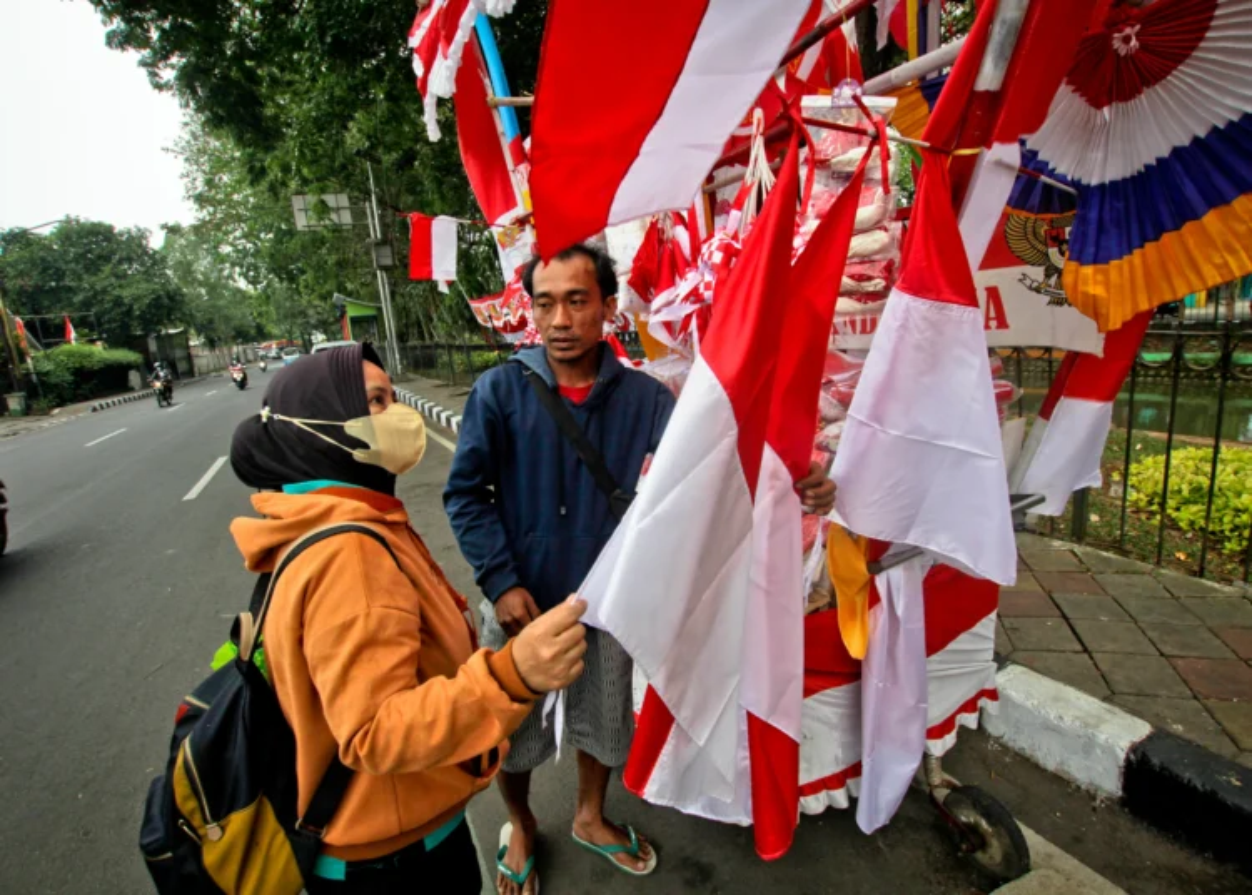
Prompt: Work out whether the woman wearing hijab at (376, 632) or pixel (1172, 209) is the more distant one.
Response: pixel (1172, 209)

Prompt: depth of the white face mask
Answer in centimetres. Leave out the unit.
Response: 107.0

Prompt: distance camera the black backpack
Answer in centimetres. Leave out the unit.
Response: 99.7

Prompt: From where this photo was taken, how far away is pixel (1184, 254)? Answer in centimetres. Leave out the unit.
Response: 126.9

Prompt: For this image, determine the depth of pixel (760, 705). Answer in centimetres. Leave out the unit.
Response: 122.6

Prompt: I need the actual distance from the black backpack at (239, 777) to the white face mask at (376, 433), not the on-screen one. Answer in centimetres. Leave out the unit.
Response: 48.2

